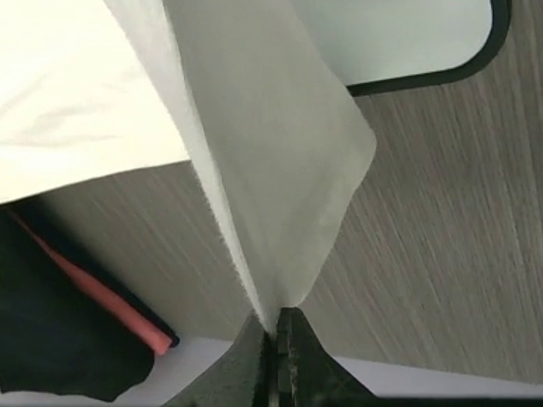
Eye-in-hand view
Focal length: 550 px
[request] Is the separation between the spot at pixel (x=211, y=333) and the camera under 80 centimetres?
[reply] Yes
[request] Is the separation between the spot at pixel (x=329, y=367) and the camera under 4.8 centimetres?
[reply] No
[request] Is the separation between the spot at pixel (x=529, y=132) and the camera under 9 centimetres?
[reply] No
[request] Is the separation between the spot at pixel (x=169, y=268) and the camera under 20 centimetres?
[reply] No
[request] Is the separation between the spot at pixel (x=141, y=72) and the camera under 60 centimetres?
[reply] Yes
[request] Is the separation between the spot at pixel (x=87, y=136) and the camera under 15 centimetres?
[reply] No
